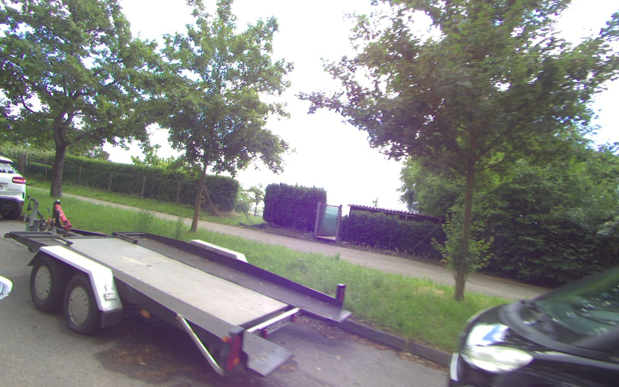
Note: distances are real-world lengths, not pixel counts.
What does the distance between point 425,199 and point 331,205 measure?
4.62 metres

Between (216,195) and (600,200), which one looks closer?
(600,200)

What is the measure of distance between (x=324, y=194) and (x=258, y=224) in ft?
14.2

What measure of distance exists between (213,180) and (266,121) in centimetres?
1219

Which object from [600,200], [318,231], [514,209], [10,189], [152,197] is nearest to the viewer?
[10,189]

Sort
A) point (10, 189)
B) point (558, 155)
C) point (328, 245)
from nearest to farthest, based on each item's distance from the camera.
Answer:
point (558, 155) < point (10, 189) < point (328, 245)

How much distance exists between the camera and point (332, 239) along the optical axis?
1557cm

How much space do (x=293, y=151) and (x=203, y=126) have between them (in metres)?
2.95

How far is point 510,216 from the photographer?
11.6m

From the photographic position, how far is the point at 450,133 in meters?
5.18

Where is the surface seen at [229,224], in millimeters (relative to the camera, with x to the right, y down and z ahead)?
(-4451, 1194, 17326)

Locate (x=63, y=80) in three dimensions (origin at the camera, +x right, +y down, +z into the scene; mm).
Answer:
(-8579, -4057, 11034)

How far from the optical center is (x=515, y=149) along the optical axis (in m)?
5.69

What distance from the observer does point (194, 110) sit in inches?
282

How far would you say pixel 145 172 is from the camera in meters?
22.0

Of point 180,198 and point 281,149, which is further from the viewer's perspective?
point 180,198

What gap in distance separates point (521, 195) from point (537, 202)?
2.01 ft

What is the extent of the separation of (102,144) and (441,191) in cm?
1568

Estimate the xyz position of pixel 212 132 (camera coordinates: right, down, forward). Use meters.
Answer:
(-2.71, -1.85, 8.79)

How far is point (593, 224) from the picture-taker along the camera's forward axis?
10.9m

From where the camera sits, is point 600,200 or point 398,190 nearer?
point 600,200

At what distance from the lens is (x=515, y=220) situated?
12.3 metres

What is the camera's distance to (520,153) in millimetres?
5717
